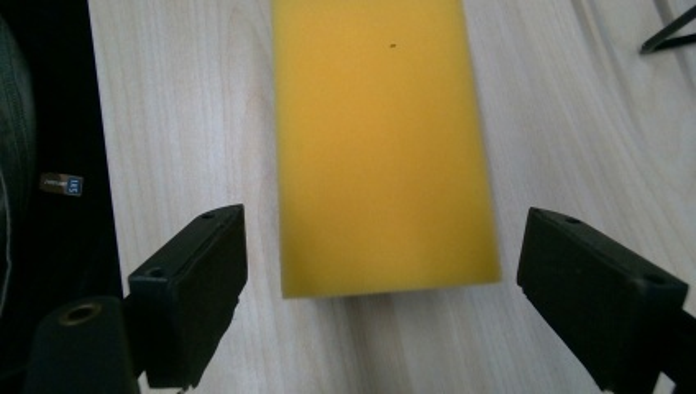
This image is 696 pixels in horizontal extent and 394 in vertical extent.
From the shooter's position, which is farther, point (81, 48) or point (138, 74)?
point (81, 48)

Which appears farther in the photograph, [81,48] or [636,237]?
[81,48]

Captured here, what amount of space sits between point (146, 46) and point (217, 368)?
0.146m

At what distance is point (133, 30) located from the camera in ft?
0.547

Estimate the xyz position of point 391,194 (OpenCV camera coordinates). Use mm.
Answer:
(14, -1, 117)

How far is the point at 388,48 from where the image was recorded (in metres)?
0.124

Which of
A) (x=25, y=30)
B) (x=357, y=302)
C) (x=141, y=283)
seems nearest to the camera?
(x=141, y=283)

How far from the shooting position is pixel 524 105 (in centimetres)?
15.5

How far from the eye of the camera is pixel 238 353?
0.143 meters

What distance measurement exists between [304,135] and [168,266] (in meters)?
0.068

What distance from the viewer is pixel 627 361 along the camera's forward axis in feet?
0.209

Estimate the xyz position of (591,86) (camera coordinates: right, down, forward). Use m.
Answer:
(0.107, -0.048, 0.155)

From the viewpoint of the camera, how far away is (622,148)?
0.493 feet

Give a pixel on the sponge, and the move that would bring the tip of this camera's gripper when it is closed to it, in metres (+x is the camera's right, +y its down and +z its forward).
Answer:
(381, 140), offset (0.003, -0.025, 0.007)

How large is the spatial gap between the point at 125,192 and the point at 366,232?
0.111 m

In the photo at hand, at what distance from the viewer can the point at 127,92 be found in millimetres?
162

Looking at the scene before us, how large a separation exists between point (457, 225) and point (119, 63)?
16.6 centimetres

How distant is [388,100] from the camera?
0.121m
